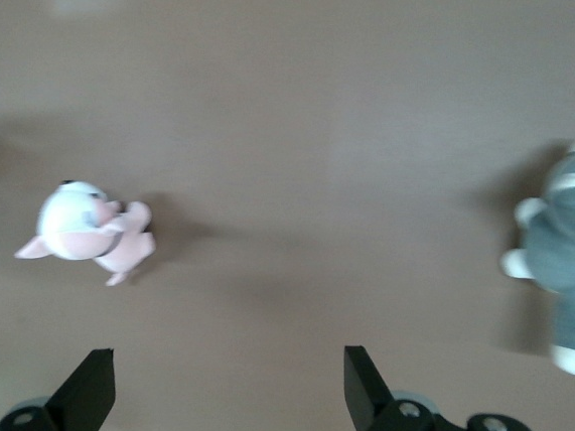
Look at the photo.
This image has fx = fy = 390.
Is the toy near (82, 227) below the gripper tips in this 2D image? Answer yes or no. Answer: no
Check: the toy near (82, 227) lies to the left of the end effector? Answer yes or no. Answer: yes
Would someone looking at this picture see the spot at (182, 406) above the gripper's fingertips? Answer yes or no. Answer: no
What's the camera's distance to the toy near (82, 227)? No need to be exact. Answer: 52 cm
